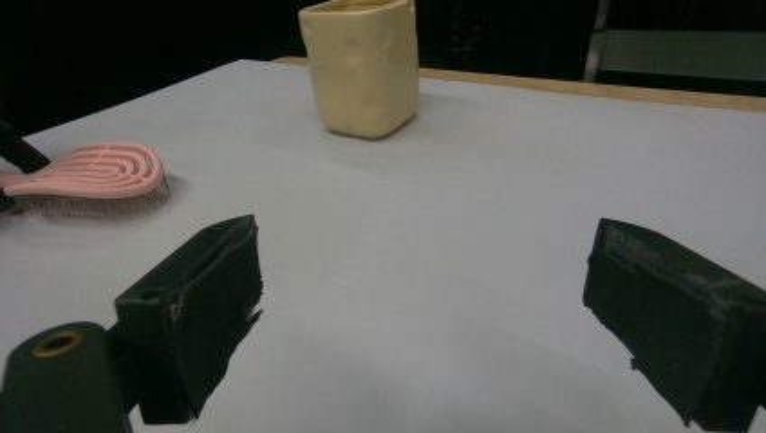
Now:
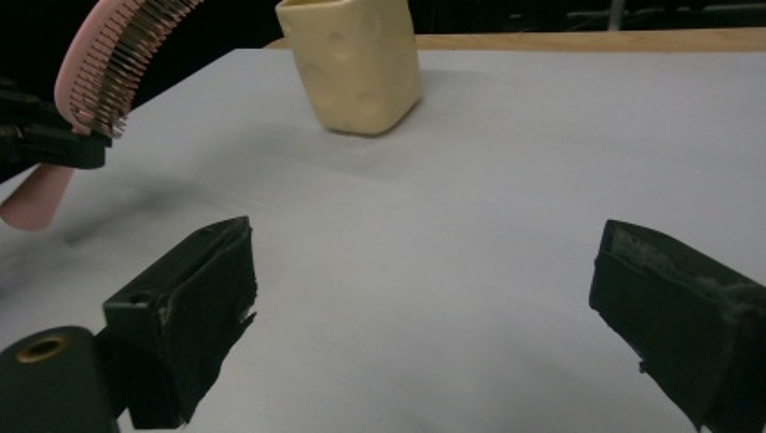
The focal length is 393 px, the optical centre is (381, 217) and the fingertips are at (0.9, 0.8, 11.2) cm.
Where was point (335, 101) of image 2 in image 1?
[340, 103]
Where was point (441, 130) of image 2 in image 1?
[434, 140]
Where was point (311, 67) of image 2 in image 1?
[323, 69]
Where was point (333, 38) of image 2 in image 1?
[348, 44]
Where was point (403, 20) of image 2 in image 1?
[410, 39]
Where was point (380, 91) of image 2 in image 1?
[383, 97]
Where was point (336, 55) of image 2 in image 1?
[349, 59]
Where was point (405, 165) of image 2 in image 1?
[401, 164]
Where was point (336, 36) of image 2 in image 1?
[352, 42]
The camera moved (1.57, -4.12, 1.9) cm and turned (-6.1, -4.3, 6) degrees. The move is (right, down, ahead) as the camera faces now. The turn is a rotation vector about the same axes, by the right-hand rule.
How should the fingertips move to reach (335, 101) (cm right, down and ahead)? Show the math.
In image 1: (340, 103)
Lens distortion: small
With the camera's turn undone = (340, 103) rotated by (6.1, 4.3, -6) degrees = (354, 61)
Disparity in y = 61 − 101 = -40 px
Pixels from centre = 61 − 217 = -156 px
Depth = (focal length × move down − pixels from centre × move ahead) ÷ disparity = (393 × (-4.12) − (-156) × 1.9) ÷ (-40) = (-1619.16 − (-296.4)) ÷ (-40) = -1322.76 ÷ (-40) = 33.1 cm
Right of the camera = (x − centre x) × depth ÷ focal length = (335 − 381) × 33.1 ÷ 393 = -3.9 cm
Down from the camera = (y − centre y) × depth ÷ focal length = (101 − 217) × 33.1 ÷ 393 = -9.8 cm
From the fingertips = (right, down, depth) − fingertips = (-3.9, -9.8, 33.1) − (0.9, 0.8, 11.2) = (-4.8, -10.6, 21.9) cm
Between the fingers? no
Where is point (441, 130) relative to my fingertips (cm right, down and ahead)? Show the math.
In image 1: (434, 140)
Lens distortion: small
With the camera's turn undone = (434, 140) rotated by (6.1, 4.3, -6) degrees = (455, 87)
Disparity in y = 87 − 130 = -43 px
Pixels from centre = 87 − 217 = -130 px
Depth = (focal length × move down − pixels from centre × move ahead) ÷ disparity = (393 × (-4.12) − (-130) × 1.9) ÷ (-43) = (-1619.16 − (-247)) ÷ (-43) = -1372.16 ÷ (-43) = 31.9 cm
Right of the camera = (x − centre x) × depth ÷ focal length = (441 − 381) × 31.9 ÷ 393 = 4.9 cm
Down from the camera = (y − centre y) × depth ÷ focal length = (130 − 217) × 31.9 ÷ 393 = -7.1 cm
From the fingertips = (right, down, depth) − fingertips = (4.9, -7.1, 31.9) − (0.9, 0.8, 11.2) = (4.0, -7.9, 20.7) cm
Between the fingers? no
